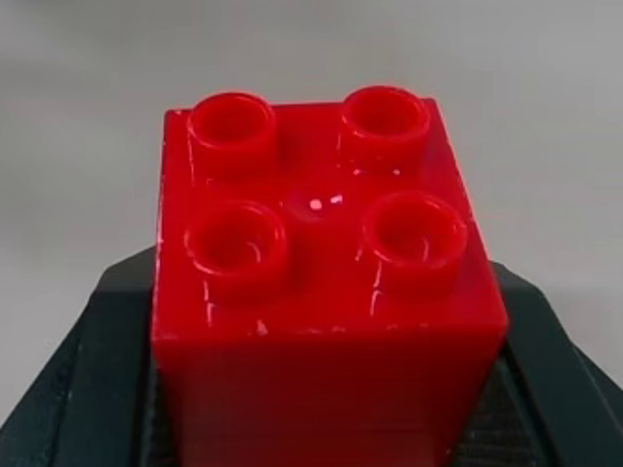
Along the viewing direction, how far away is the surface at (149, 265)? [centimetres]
8.5 centimetres

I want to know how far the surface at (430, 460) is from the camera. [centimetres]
8.3 centimetres

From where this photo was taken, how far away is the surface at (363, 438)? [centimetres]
7.9 centimetres

